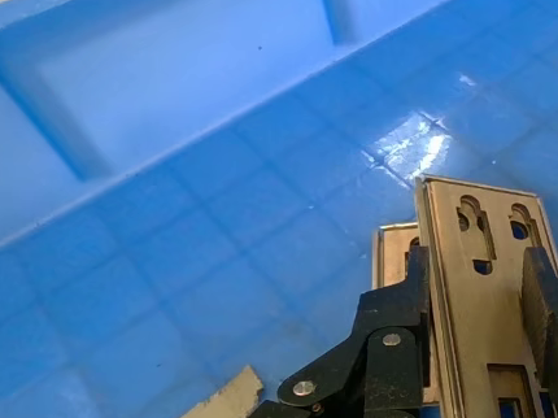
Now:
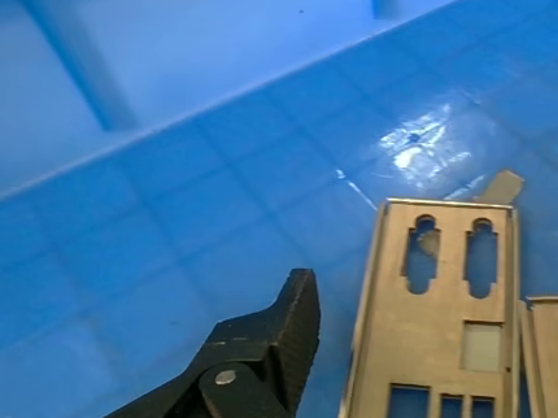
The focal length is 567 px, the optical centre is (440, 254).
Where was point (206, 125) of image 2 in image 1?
[178, 165]
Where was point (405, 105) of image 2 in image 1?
[368, 130]
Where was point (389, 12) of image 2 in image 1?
[347, 37]
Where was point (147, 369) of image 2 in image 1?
[134, 410]
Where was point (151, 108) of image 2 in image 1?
[122, 154]
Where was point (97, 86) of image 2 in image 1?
[68, 140]
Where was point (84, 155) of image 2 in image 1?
[63, 205]
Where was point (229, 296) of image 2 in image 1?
[208, 334]
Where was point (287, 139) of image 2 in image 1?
[256, 173]
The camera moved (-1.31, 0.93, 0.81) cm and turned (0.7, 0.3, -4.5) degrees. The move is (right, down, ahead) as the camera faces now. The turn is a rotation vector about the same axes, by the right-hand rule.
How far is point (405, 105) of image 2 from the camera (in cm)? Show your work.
Match in image 1: (368, 130)
Lens distortion: small
Without the rotation = (368, 130) rotated by (-0.7, -0.3, 4.5) degrees = (375, 132)
Parallax in x = 375 - 405 = -30 px
Pixels from centre = 375 - 440 = -65 px
Depth = (focal length * move right - pixels from centre * move ahead) / parallax = (567 * (-1.31) - (-65) * 0.81) / (-30) = (-742.77 - (-52.65)) / (-30) = -690.12 / (-30) = 23.0 cm
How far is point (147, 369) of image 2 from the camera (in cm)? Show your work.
Match in image 1: (134, 410)
Lens distortion: small
Without the rotation = (134, 410) rotated by (-0.7, -0.3, 4.5) degrees = (118, 393)
Parallax in x = 118 - 147 = -29 px
Pixels from centre = 118 - 440 = -322 px
Depth = (focal length * move right - pixels from centre * move ahead) / parallax = (567 * (-1.31) - (-322) * 0.81) / (-29) = (-742.77 - (-260.82)) / (-29) = -481.95 / (-29) = 16.6 cm
